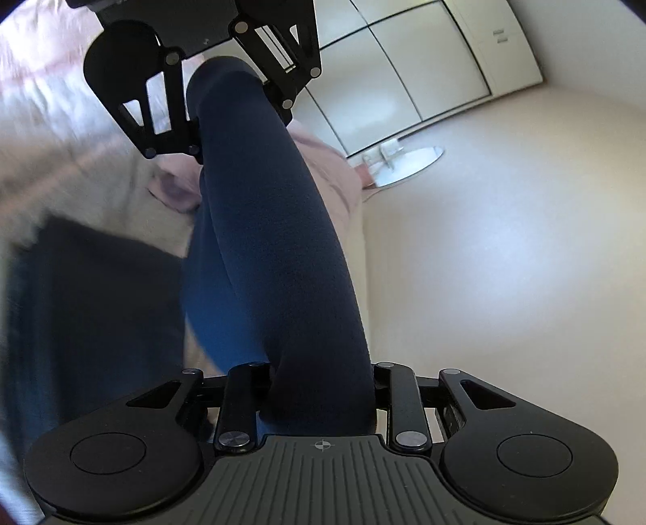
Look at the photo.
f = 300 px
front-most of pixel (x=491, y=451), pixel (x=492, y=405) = pixel (x=491, y=451)
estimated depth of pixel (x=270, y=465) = 0.049 meters
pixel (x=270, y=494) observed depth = 0.042 meters
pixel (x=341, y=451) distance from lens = 0.053 meters
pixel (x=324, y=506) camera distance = 0.040 meters
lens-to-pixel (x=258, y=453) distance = 0.052 meters
